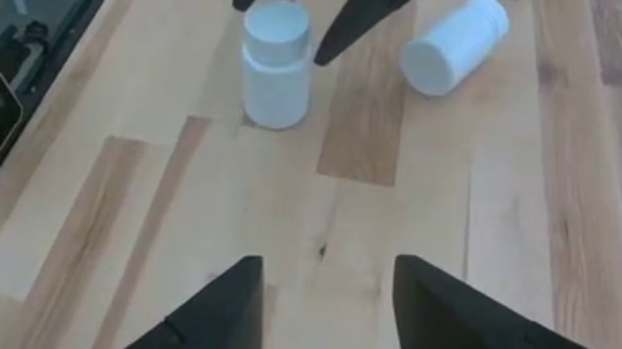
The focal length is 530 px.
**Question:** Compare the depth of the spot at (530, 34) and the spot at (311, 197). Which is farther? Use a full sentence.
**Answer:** Of the spot at (530, 34) and the spot at (311, 197), the one with the larger depth is the spot at (530, 34).

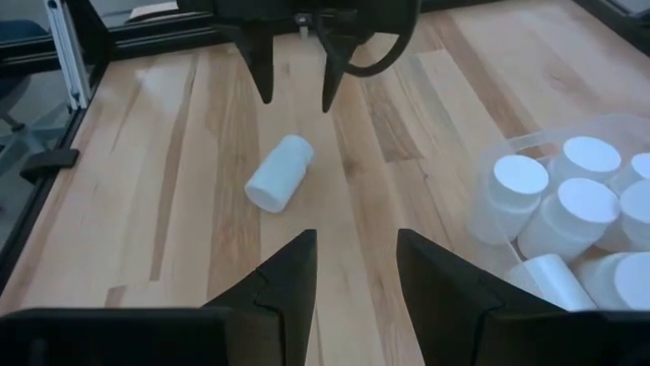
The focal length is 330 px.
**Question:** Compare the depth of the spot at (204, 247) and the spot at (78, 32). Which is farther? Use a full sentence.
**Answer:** Of the spot at (204, 247) and the spot at (78, 32), the one with the larger depth is the spot at (78, 32).

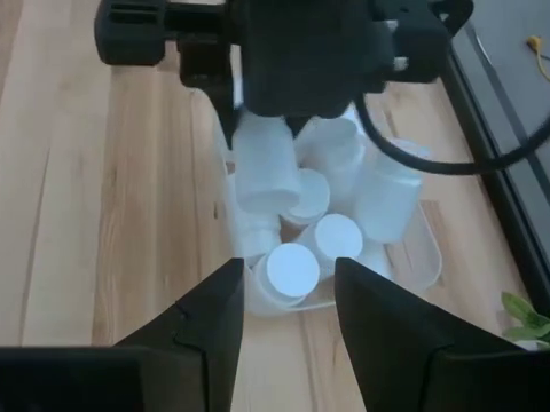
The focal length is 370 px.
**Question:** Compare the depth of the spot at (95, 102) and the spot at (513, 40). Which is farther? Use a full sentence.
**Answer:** Of the spot at (95, 102) and the spot at (513, 40), the one with the larger depth is the spot at (513, 40).

